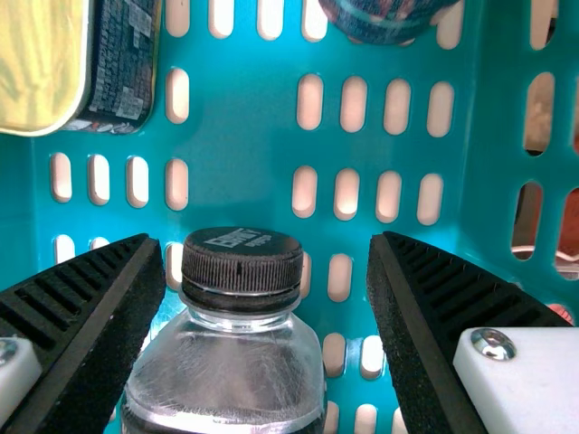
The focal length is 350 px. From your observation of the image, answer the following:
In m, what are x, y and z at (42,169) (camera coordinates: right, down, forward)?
(-0.111, -0.019, 0.157)

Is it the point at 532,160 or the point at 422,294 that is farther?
the point at 532,160

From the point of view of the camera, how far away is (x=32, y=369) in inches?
2.46

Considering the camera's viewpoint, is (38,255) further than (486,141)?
Yes

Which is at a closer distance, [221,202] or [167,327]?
[167,327]

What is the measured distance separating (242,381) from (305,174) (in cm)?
8.5

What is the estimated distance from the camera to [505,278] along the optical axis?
0.405 feet

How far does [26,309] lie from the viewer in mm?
79

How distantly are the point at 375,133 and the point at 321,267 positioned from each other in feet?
0.207

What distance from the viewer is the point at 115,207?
159mm

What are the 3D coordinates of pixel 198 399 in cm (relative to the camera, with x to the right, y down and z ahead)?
(-2.5, 5.3, 9.8)

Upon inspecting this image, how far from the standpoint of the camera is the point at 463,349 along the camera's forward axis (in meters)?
0.065

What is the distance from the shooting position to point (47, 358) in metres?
0.068

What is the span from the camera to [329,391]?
6.64 inches

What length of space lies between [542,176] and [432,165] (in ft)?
0.149

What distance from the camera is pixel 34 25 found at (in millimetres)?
100

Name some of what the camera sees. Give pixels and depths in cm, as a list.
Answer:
- coffee bottle (242, 270): 10.1 cm
- yellow-topped tin (42, 58): 10.1 cm

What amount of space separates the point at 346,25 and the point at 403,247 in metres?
0.085
